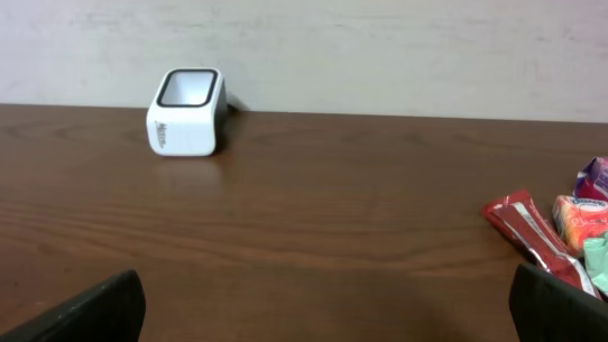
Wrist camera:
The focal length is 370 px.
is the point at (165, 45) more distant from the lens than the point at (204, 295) yes
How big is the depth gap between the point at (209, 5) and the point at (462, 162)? 7.7 cm
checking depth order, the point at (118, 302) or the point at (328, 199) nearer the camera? the point at (118, 302)
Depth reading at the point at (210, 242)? 35.9 cm
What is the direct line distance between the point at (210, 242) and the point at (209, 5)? 37.0 cm
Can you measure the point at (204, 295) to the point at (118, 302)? 23.4 cm
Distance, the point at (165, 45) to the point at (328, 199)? 37.9 cm
